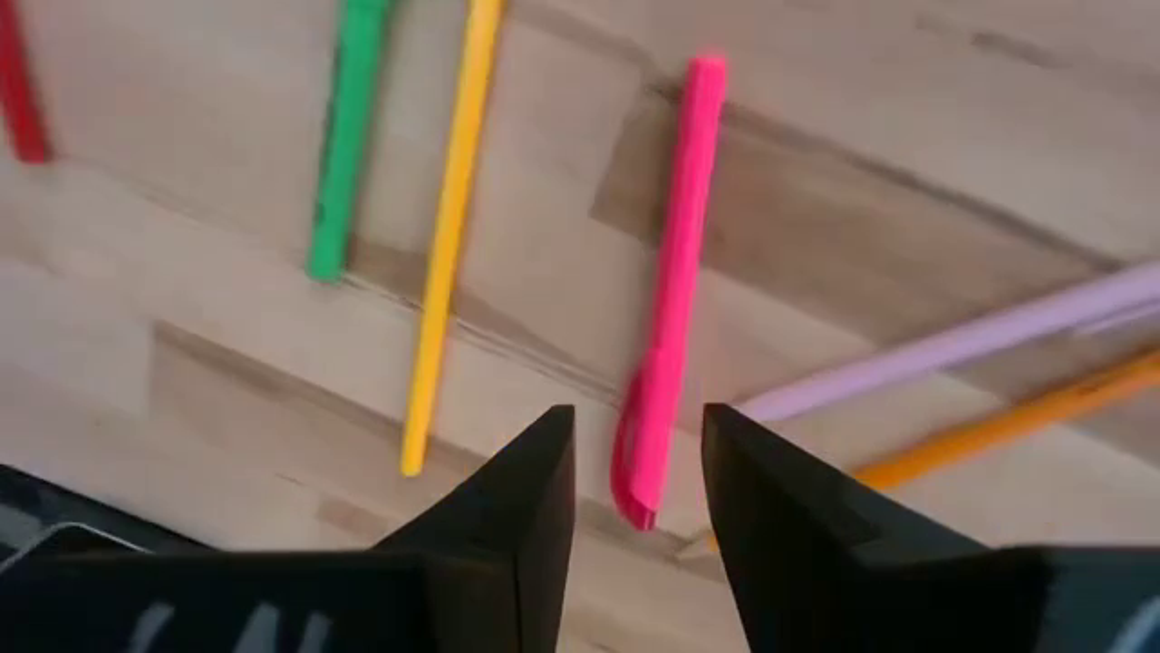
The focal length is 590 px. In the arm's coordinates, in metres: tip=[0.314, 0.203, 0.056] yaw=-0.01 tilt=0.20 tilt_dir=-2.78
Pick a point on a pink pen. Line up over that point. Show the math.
Pink pen: pixel (669, 272)
Going straight down, the gripper lands at: (670, 307)
Offset right in the picture ≈ 0.000 m
Offset up in the picture ≈ 0.010 m
Picture right, in the arm's axes = (cos(yaw), sin(yaw)) = (cos(-0.01), sin(-0.01)) = (1.000, -0.010)
Picture up, in the arm's axes = (-sin(yaw), cos(yaw)) = (0.010, 1.000)
Move = offset right · picture right + offset up · picture up = 0.000 · (1.000, -0.010) + 0.010 · (0.010, 1.000) = (0.000, 0.010) m
Goal = tip + move = (0.314, 0.203) + (0.000, 0.010) = (0.314, 0.213) m
Length of the move = √(0.000² + 0.010²) = 0.010 m
Already lined up (within 0.02 m)? 0.010 < 0.02, so yes
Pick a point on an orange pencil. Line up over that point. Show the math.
Orange pencil: pixel (1017, 421)
Going straight down, the gripper lands at: (670, 307)
Offset right in the picture ≈ 0.099 m
Offset up in the picture ≈ -0.029 m
Picture right, in the arm's axes = (cos(yaw), sin(yaw)) = (cos(-0.01), sin(-0.01)) = (1.000, -0.010)
Picture up, in the arm's axes = (-sin(yaw), cos(yaw)) = (0.010, 1.000)
Move = offset right · picture right + offset up · picture up = 0.099 · (1.000, -0.010) + (-0.029) · (0.010, 1.000) = (0.099, -0.030) m
Goal = tip + move = (0.314, 0.203) + (0.099, -0.030) = (0.413, 0.173) m
Length of the move = √(0.099² + (-0.030)²) = 0.103 m
Already lined up (within 0.02 m)? 0.103 ≥ 0.02, so no
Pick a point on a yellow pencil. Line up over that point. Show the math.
Yellow pencil: pixel (452, 236)
Going straight down, the gripper lands at: (670, 307)
Offset right in the picture ≈ -0.060 m
Offset up in the picture ≈ 0.017 m
Picture right, in the arm's axes = (cos(yaw), sin(yaw)) = (cos(-0.01), sin(-0.01)) = (1.000, -0.010)
Picture up, in the arm's axes = (-sin(yaw), cos(yaw)) = (0.010, 1.000)
Move = offset right · picture right + offset up · picture up = -0.060 · (1.000, -0.010) + 0.017 · (0.010, 1.000) = (-0.060, 0.018) m
Goal = tip + move = (0.314, 0.203) + (-0.060, 0.018) = (0.254, 0.221) m
Length of the move = √((-0.060)² + 0.018²) = 0.063 m
Already lined up (within 0.02 m)? 0.063 ≥ 0.02, so no
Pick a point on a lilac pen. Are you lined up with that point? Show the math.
Lilac pen: pixel (979, 336)
Going straight down, the gripper lands at: (670, 307)
Offset right in the picture ≈ 0.082 m
Offset up in the picture ≈ -0.004 m
Picture right, in the arm's axes = (cos(yaw), sin(yaw)) = (cos(-0.01), sin(-0.01)) = (1.000, -0.010)
Picture up, in the arm's axes = (-sin(yaw), cos(yaw)) = (0.010, 1.000)
Move = offset right · picture right + offset up · picture up = 0.082 · (1.000, -0.010) + (-0.004) · (0.010, 1.000) = (0.082, -0.005) m
Goal = tip + move = (0.314, 0.203) + (0.082, -0.005) = (0.396, 0.198) m
Length of the move = √(0.082² + (-0.005)²) = 0.082 m
Lined up (within 0.02 m)? 0.082 ≥ 0.02, so no
